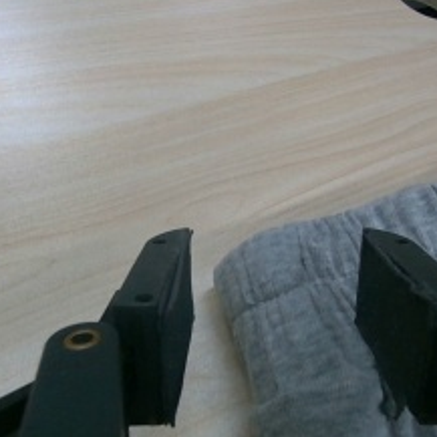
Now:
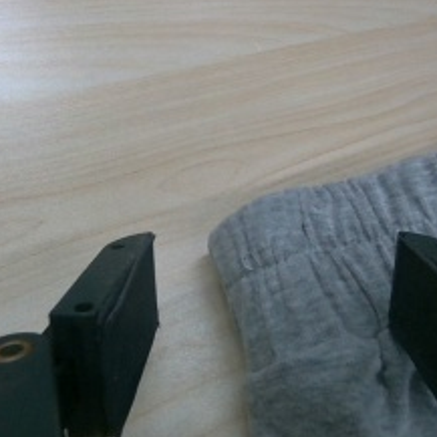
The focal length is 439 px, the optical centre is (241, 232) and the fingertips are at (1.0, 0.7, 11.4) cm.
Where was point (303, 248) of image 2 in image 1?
[302, 282]
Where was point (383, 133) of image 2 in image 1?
[385, 160]
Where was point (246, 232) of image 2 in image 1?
[247, 267]
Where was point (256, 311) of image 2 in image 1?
[259, 344]
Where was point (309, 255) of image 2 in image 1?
[308, 288]
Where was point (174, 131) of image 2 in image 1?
[179, 167]
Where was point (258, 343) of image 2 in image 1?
[262, 376]
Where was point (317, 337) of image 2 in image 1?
[318, 369]
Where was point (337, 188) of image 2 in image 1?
[335, 220]
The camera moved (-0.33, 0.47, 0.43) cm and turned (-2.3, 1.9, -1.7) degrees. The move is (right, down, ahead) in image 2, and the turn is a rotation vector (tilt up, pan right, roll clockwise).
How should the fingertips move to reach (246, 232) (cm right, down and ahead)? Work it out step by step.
Same point in image 1: (247, 267)
Lens distortion: small
Corrected for the turn = (247, 267) rotated by (2.3, -1.9, 1.7) degrees = (232, 249)
Disparity in y = 249 - 232 = 17 px
Pixels from centre = 249 - 232 = 17 px
Depth = (focal length * move down - pixels from centre * move ahead) / disparity = (439 * 0.47 - 17 * 0.43) / 17 = (206.33 - 7.31) / 17 = 199.02 / 17 = 11.7 cm
Right of the camera = (x - centre x) * depth / focal length = (246 - 241) * 11.7 / 439 = 0.1 cm
Down from the camera = (y - centre y) * depth / focal length = (232 - 232) * 11.7 / 439 = 0.0 cm
Offset = (right, down, depth) - fingertips = (0.1, 0.0, 11.7) - (1.0, 0.7, 11.4) = (-0.9, -0.7, 0.3) cm
Between the fingers? maybe
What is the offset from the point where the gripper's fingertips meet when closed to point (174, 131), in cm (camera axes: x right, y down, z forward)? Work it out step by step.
Same point in image 1: (179, 167)
Lens distortion: small
Corrected for the turn = (179, 167) rotated by (2.3, -1.9, 1.7) degrees = (166, 146)
Disparity in y = 146 - 131 = 15 px
Pixels from centre = 146 - 232 = -86 px
Depth = (focal length * move down - pixels from centre * move ahead) / disparity = (439 * 0.47 - (-86) * 0.43) / 15 = (206.33 - (-36.98)) / 15 = 243.31 / 15 = 16.2 cm
Right of the camera = (x - centre x) * depth / focal length = (174 - 241) * 16.2 / 439 = -2.5 cm
Down from the camera = (y - centre y) * depth / focal length = (131 - 232) * 16.2 / 439 = -3.7 cm
Offset = (right, down, depth) - fingertips = (-2.5, -3.7, 16.2) - (1.0, 0.7, 11.4) = (-3.5, -4.4, 4.8) cm
Between the fingers? no
